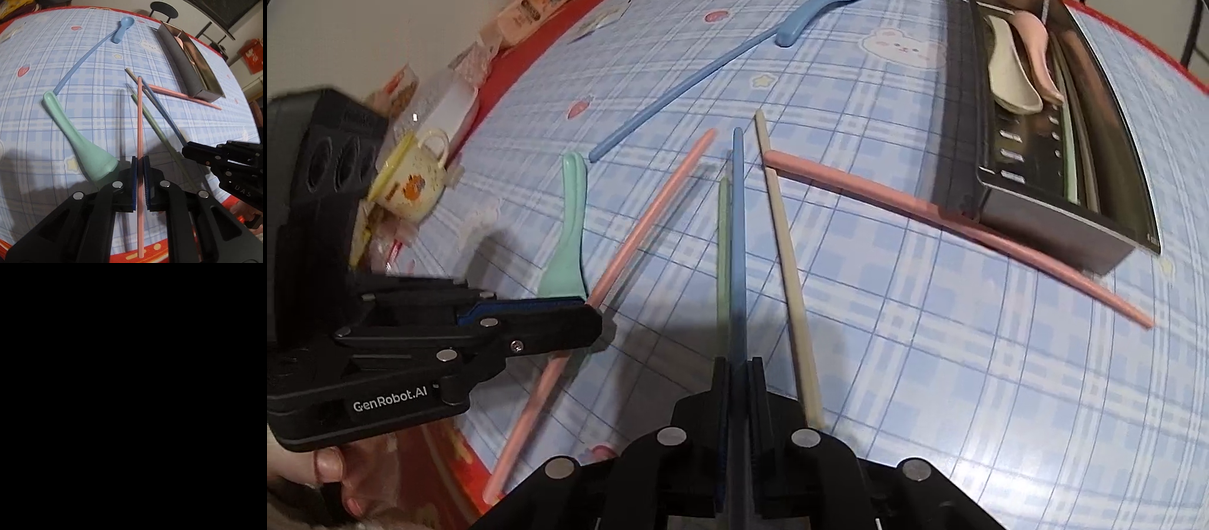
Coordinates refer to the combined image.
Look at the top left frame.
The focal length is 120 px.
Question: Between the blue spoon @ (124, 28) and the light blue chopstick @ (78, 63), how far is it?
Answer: 0.15 m

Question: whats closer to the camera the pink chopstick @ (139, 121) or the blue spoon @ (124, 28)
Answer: the pink chopstick

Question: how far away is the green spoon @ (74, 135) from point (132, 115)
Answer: 0.08 m

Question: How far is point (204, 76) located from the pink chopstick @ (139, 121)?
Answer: 0.25 m

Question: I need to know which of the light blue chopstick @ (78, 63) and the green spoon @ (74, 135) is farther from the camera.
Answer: the light blue chopstick

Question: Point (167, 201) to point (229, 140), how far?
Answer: 0.15 m

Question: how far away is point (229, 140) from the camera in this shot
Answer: 0.14 m

